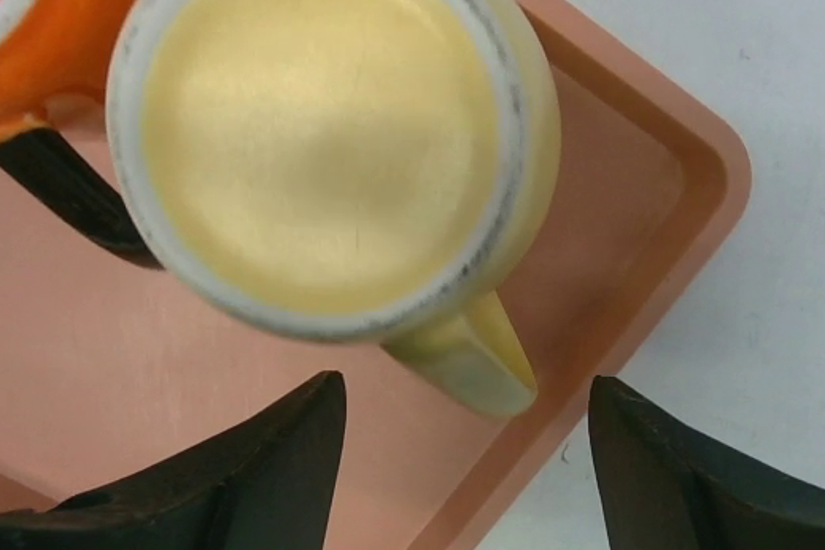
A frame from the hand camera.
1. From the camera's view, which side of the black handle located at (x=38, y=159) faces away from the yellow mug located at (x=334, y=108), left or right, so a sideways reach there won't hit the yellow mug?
left
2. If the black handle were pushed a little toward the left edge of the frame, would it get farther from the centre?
yes
